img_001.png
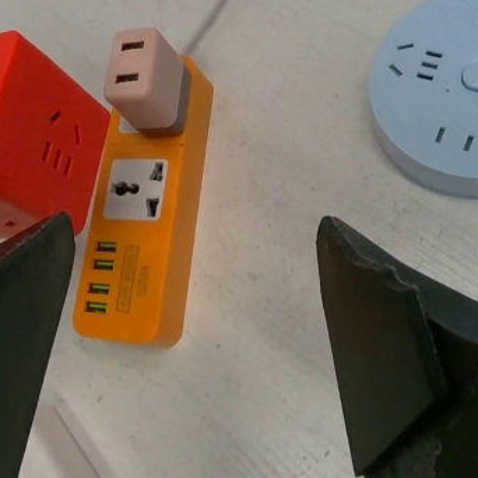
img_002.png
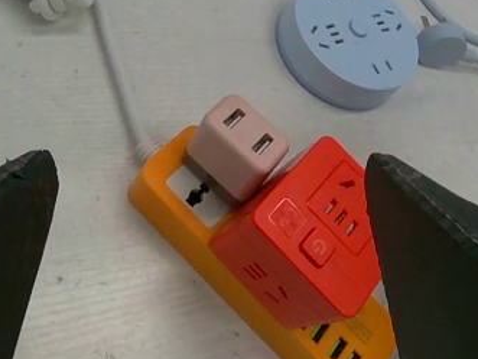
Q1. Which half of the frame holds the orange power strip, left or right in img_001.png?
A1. left

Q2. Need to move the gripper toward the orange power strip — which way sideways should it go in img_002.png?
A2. right

